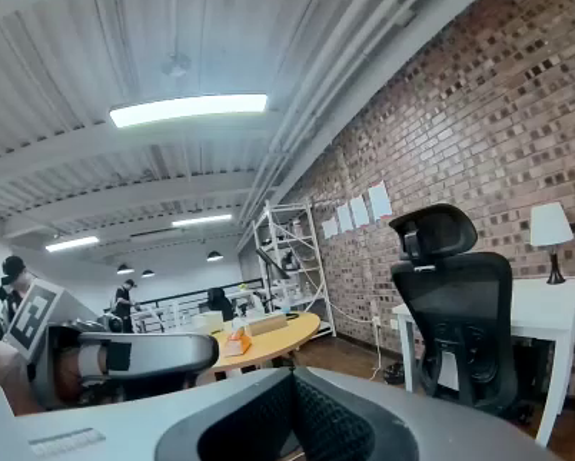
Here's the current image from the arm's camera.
Can you see whether the spot at (343, 172) or the spot at (286, 176) is farther from the camera?
Answer: That's the spot at (286, 176).
Assess if the spot at (286, 453) is at a larger distance from the camera than the spot at (286, 159).
Answer: No.
Is the distance from the camera to the spot at (266, 348) smaller than the distance from the camera to the spot at (312, 196)?
Answer: Yes.
distance camera the spot at (303, 141)
Answer: 2.9 metres, roughly.
I want to know how far the spot at (286, 176) is from the spot at (266, 348).
Answer: It comes to 3.2 metres.
Give an estimate of the distance between the spot at (286, 159) and the spot at (286, 453).
Answer: About 3.1 metres apart.
